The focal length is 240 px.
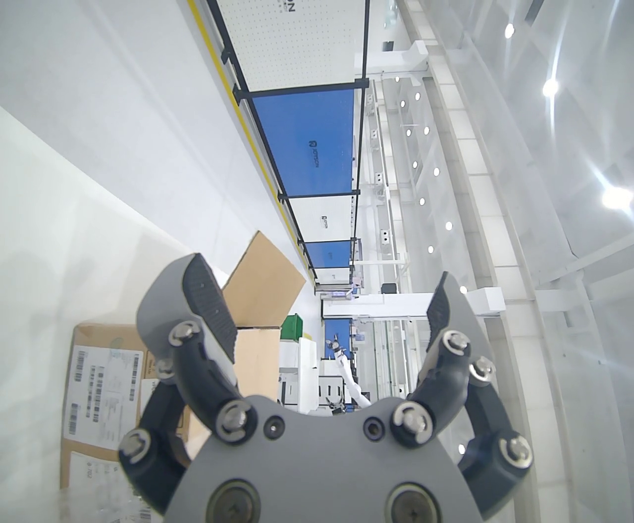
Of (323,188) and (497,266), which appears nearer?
(323,188)

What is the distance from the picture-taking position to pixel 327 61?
1.766 m

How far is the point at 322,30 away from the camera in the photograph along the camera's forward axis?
158.6 cm

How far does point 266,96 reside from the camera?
2.045 meters

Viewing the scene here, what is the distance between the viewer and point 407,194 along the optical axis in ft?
23.683

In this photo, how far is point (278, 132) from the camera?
2.379m

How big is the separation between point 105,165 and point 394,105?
347.44 inches

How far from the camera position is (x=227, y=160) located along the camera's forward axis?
1.935 meters

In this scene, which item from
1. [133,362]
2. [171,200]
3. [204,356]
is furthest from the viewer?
[171,200]

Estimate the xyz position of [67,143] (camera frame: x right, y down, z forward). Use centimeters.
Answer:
(-90.0, -41.0, 75.8)

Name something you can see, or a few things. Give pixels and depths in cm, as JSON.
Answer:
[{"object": "printed label", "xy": [99, 386], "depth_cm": 23.2}]

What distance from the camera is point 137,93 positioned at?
1048 millimetres

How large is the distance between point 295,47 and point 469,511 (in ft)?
7.665

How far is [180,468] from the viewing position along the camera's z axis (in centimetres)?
6.1

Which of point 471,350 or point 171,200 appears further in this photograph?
point 171,200

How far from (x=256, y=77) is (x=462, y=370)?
248.8cm

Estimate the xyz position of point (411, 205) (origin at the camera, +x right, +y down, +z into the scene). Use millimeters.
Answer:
(2644, -1672, 7148)

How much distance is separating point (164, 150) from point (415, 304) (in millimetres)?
5854
